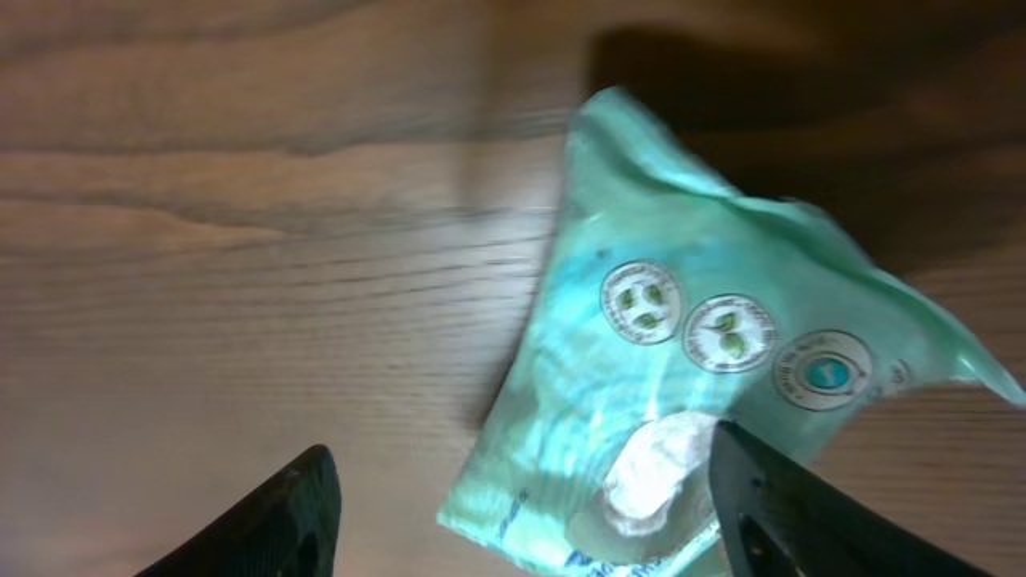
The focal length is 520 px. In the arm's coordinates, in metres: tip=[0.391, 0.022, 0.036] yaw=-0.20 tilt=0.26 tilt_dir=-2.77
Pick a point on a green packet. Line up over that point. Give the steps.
Green packet: pixel (722, 313)
Going straight down, the gripper lands at: (548, 325)
Error right in the image: about 0.035 m
Error up in the image: about 0.024 m
Image right, in the arm's axes = (cos(yaw), sin(yaw)) = (cos(-0.20), sin(-0.20)) = (0.980, -0.199)
Image up, in the arm's axes = (-sin(yaw), cos(yaw)) = (0.199, 0.980)
Move = error right * image right + error up * image up = 0.035 * (0.980, -0.199) + 0.024 * (0.199, 0.980) = (0.039, 0.017) m
Goal = tip + move = (0.391, 0.022) + (0.039, 0.017) = (0.430, 0.039) m
Distance to move = sqrt(0.039^2 + 0.017^2) = 0.043 m
Lined up already (within 0.02 m)? 0.043 >= 0.02, so no
